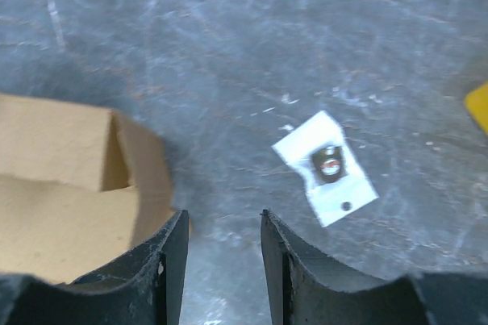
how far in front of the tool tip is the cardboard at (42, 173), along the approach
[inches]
1.7

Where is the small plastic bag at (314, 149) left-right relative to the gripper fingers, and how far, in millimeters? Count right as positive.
73

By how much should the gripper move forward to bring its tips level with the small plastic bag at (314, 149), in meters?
0.099

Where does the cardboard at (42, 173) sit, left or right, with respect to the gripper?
left

